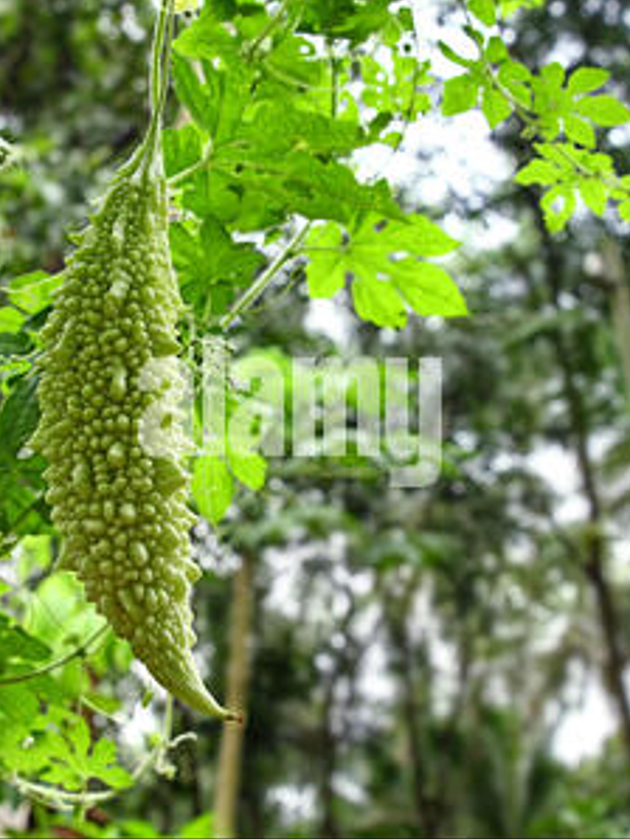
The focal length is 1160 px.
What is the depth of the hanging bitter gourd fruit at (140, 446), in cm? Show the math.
Opposite edges: (126, 168), (197, 710)
Physical size ≈ 26.2 cm
Size in pixels = sqrt((197 - 126)^2 + (710 - 168)^2) = 547 px
Distance = focal length * physical size / size in pixels = 1160 * 26.2 / 547 = 55.6 cm
